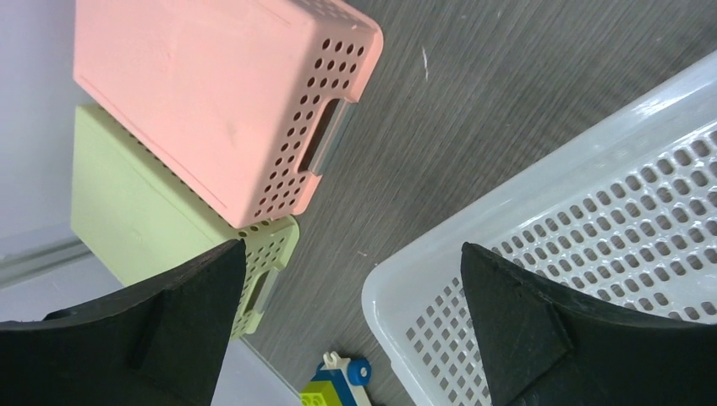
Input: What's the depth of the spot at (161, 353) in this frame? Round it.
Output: 0.09m.
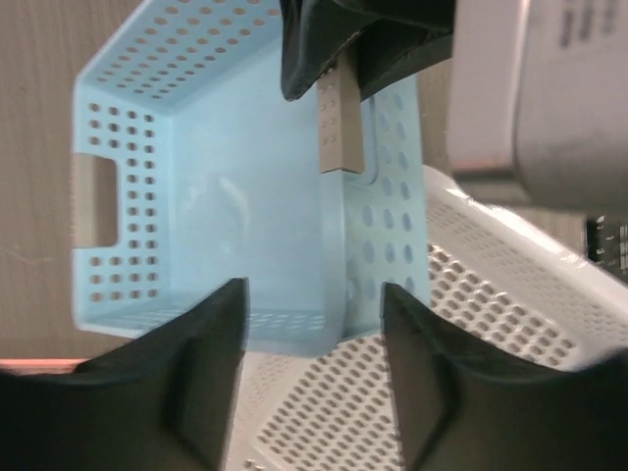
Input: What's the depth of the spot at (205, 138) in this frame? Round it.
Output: 0.34m.
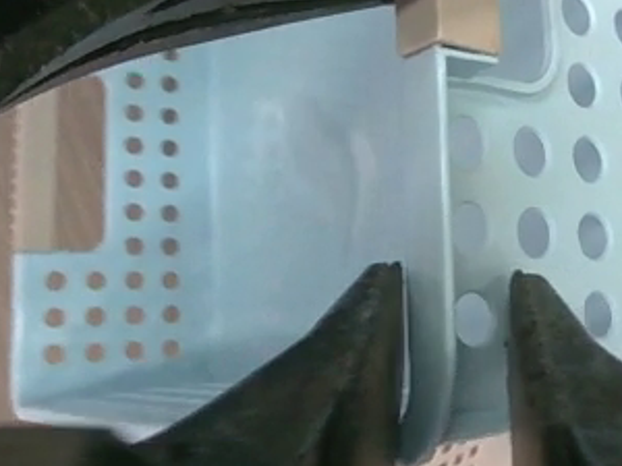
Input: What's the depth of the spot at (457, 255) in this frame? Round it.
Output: 0.14m.
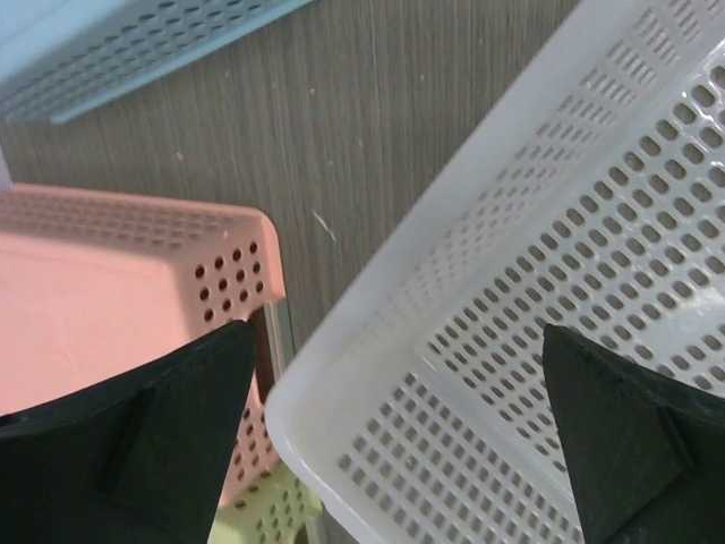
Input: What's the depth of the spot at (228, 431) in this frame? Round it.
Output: 0.13m.
